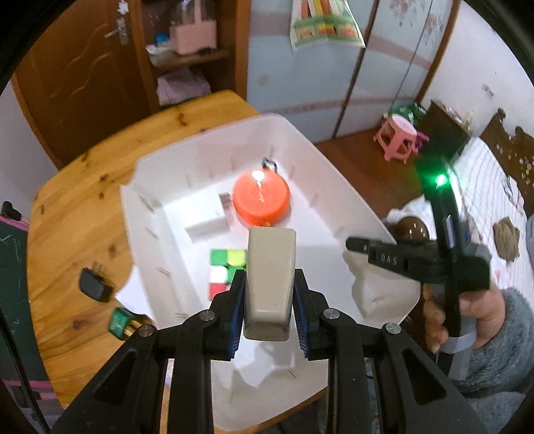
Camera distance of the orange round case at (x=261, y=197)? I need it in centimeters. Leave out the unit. 25.7
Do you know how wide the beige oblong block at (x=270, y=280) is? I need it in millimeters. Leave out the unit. 24
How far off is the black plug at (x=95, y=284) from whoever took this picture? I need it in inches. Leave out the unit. 7.8
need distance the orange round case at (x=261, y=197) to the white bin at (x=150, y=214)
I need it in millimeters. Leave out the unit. 168
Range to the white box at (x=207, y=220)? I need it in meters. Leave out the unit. 0.248
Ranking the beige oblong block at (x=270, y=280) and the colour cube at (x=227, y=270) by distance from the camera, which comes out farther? colour cube
